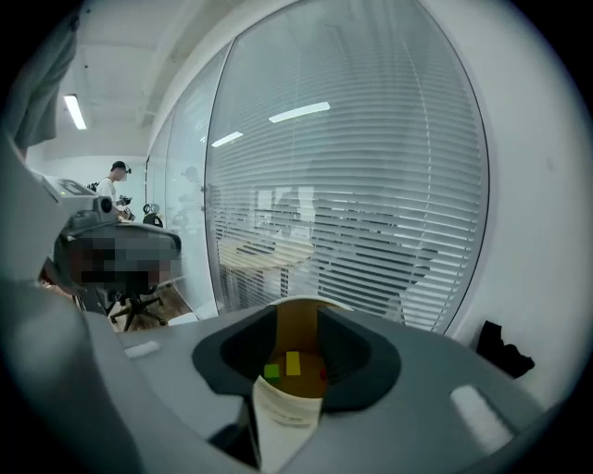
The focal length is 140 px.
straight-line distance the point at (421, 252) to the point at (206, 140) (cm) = 104.1
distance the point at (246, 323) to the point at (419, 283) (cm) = 42.2
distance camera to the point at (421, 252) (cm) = 28.8
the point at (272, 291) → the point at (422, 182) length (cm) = 59.1
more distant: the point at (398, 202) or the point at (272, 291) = point at (272, 291)
